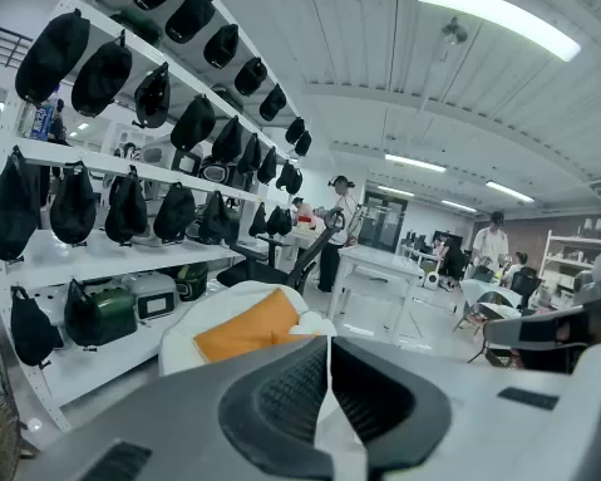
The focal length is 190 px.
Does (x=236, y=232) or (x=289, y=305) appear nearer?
(x=289, y=305)

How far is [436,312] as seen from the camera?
2.430 meters

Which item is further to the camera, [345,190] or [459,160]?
[459,160]

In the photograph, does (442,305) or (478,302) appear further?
(442,305)

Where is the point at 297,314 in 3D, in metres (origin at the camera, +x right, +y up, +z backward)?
(-0.021, -0.424, -1.046)

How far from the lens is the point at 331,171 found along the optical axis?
490.9cm

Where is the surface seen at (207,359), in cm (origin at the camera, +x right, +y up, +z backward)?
(-43.8, -53.6, -75.4)

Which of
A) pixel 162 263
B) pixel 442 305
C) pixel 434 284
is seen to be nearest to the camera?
pixel 162 263

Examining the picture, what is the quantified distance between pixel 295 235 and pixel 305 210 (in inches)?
25.68

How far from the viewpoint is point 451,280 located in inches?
153.66

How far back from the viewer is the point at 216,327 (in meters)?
0.869

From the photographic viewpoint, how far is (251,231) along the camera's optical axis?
4.683 feet

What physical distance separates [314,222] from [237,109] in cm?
179.8

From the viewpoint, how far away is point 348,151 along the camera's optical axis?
4259mm

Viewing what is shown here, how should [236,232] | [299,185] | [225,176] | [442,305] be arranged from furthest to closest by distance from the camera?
[442,305] > [299,185] > [236,232] > [225,176]

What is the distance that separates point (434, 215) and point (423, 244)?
3.066ft

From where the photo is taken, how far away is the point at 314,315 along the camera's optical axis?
981 millimetres

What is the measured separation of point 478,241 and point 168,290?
3.229m

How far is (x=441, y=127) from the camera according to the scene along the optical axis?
2366 millimetres

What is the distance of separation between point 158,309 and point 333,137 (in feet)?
14.821

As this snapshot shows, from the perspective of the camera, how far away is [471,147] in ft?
8.058

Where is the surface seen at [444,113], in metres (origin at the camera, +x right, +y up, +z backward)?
(1.850, 1.728, -1.812)

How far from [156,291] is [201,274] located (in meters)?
0.417
